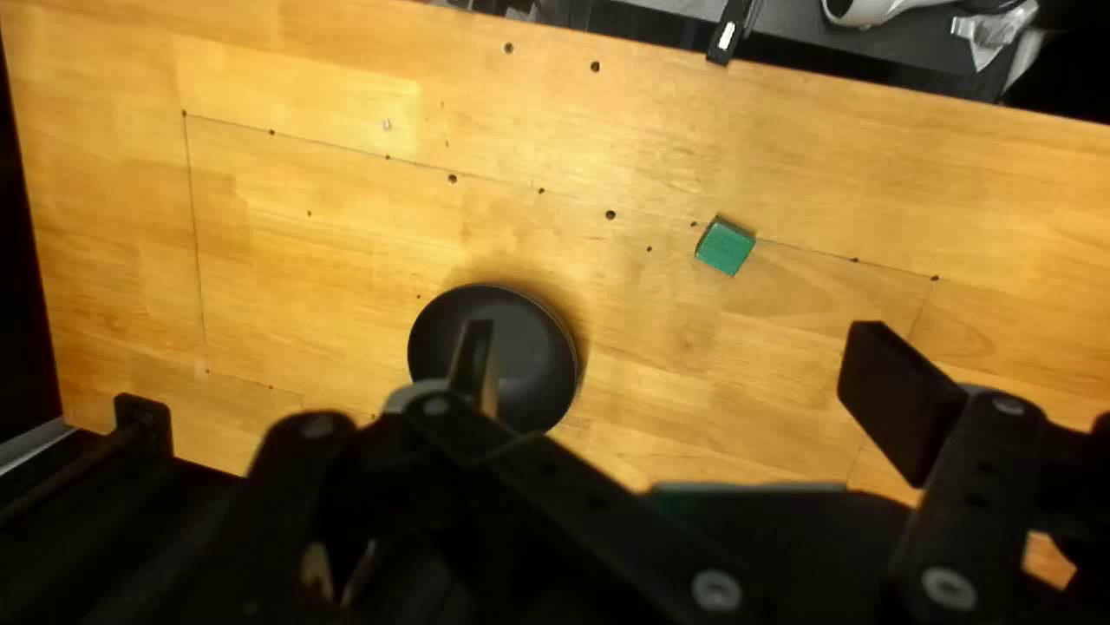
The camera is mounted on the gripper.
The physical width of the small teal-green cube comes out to 4.2 centimeters.
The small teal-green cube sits 55.7 centimeters from the camera.
